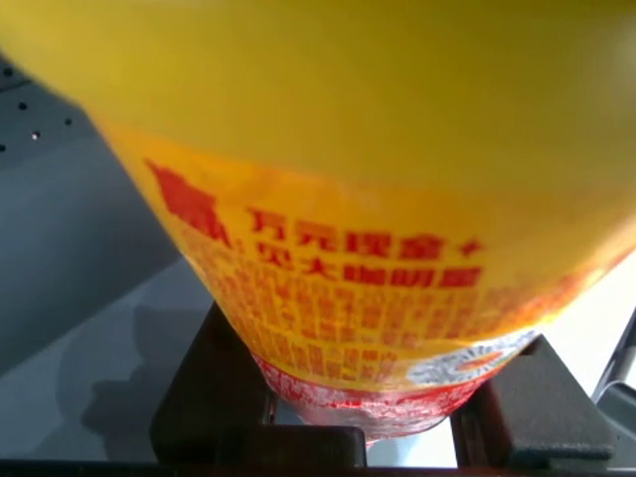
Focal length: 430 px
What depth would a depth sensor at the camera report for pixel (163, 314)?

about 25.5 centimetres

camera to pixel (96, 394) distance pls

about 22.5 centimetres

I want to know how far pixel (73, 351) is from the camera.

about 23.8 centimetres

Estimate the camera's range to pixel (76, 341).

about 24.2 centimetres

How far is it from pixel (96, 394) over to pixel (52, 354)?

about 3.7 centimetres

How far is pixel (70, 395) from where the picture was taken?

about 22.3 centimetres

From the camera, how far is pixel (170, 351)?

about 24.1 centimetres

